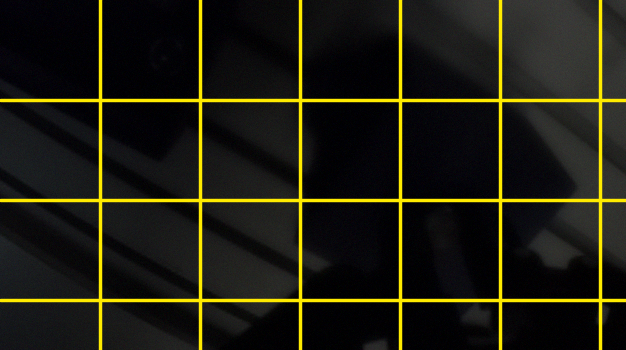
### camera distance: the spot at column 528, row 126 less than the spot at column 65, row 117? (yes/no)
yes

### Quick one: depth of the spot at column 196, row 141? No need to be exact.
~26 centimeters

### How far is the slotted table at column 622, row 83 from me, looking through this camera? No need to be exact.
~22 centimeters

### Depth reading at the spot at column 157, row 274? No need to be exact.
~30 centimeters

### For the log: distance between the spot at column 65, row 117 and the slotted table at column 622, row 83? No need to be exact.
~28 centimeters

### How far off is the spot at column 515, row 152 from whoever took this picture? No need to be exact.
~17 centimeters

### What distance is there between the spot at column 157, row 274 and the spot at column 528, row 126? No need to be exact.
~22 centimeters

